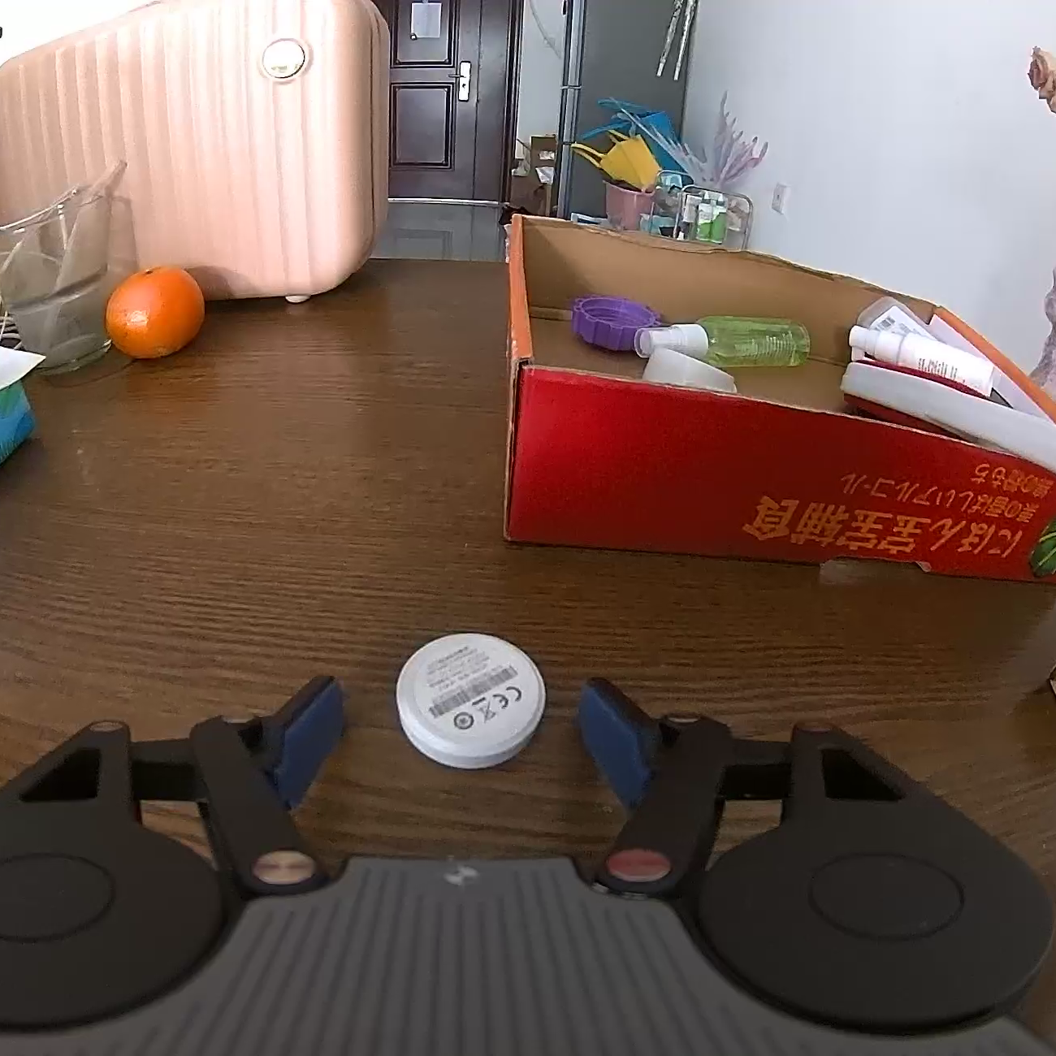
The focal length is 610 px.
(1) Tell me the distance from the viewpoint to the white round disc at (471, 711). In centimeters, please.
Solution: Around 15.7 centimeters
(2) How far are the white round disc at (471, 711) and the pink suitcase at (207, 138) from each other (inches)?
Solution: Around 14.5 inches
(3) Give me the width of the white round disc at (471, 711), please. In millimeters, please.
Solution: Around 41 millimeters
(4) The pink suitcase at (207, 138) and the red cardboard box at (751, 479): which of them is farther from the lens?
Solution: The pink suitcase
